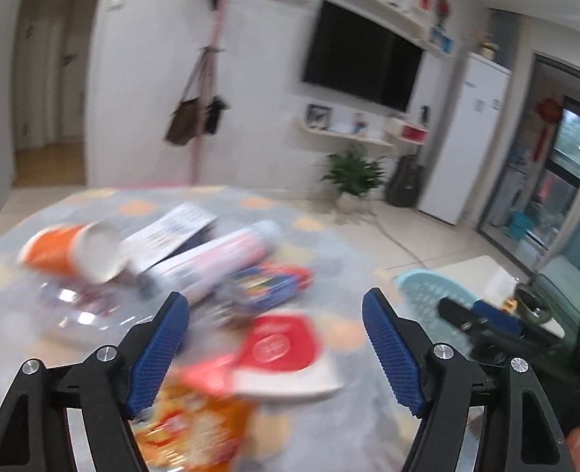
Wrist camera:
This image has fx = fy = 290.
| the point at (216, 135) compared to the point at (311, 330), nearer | point at (311, 330) |
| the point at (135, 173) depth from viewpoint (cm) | 162 |
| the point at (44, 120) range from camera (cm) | 199 |
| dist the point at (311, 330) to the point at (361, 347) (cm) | 8 |
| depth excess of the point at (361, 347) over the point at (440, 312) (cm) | 9 |
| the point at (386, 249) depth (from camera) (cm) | 195 |
